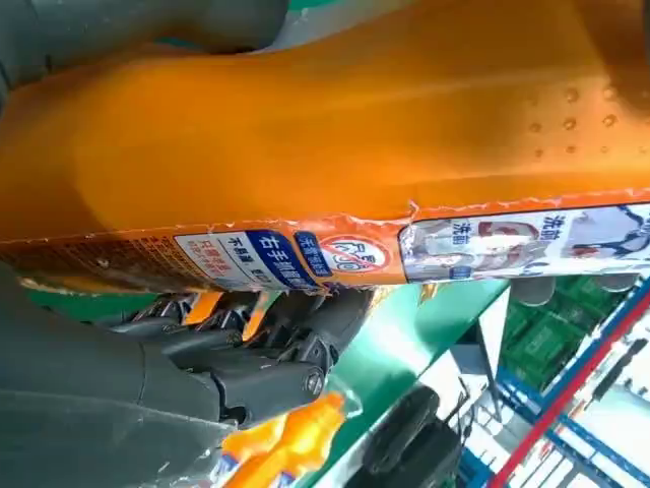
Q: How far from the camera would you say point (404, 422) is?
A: 778 mm
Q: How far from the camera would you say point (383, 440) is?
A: 778 mm
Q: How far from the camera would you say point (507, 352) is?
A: 2478 mm
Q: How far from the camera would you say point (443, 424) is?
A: 907 mm
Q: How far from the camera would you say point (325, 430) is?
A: 508 mm
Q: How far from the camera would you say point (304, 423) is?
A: 496 mm
